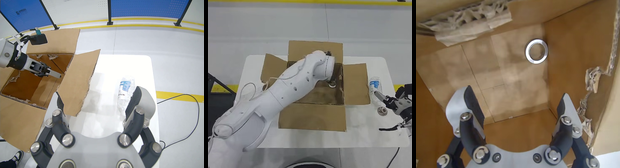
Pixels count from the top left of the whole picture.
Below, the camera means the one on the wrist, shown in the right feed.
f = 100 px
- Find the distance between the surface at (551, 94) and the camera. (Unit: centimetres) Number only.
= 25.5
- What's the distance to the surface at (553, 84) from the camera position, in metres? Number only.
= 0.226
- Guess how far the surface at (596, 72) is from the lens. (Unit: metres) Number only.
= 0.099
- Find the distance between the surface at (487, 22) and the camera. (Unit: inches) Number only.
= 2.9
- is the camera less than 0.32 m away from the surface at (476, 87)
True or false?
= true
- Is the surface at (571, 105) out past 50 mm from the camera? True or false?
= true
